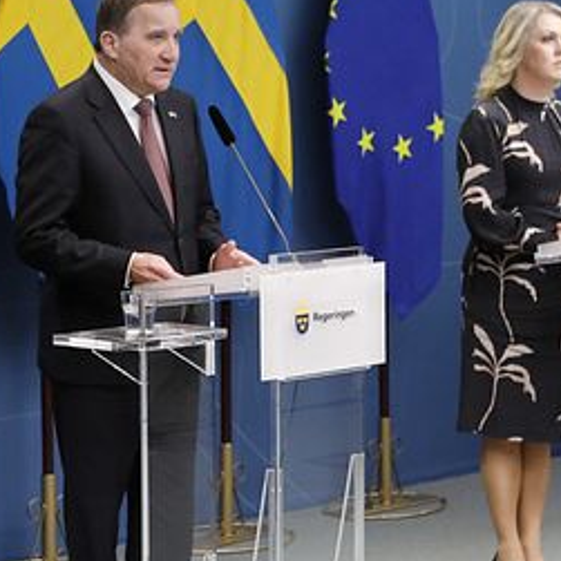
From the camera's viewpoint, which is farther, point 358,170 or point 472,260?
point 358,170

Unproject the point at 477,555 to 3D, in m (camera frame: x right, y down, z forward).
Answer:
(0.61, 0.86, 6.73)

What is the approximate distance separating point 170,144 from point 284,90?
205 centimetres

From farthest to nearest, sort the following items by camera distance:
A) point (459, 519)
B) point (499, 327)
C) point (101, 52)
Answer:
1. point (459, 519)
2. point (499, 327)
3. point (101, 52)

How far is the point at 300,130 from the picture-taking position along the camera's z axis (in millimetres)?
7498

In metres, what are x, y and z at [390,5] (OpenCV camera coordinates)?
(0.37, -0.94, 7.40)

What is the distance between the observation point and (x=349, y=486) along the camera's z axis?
4.70 m

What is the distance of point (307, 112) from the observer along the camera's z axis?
752 cm

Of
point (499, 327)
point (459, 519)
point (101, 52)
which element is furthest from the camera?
point (459, 519)

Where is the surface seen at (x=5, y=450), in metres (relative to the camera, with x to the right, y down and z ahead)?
(-0.85, 0.53, 6.66)

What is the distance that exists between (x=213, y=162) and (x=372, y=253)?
2.93 feet

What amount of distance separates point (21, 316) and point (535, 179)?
1.75 m

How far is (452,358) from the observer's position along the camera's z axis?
8163mm

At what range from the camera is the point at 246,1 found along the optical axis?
273 inches

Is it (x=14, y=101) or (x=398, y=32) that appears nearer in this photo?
(x=14, y=101)

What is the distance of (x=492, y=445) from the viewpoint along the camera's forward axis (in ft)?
19.7

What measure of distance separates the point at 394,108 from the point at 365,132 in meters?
0.15

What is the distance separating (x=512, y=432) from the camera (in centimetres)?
590

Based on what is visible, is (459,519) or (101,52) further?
(459,519)

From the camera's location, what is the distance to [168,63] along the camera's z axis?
4776mm

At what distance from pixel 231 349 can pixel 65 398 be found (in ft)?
1.85

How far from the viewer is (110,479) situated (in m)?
4.89

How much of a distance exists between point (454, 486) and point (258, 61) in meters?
1.90
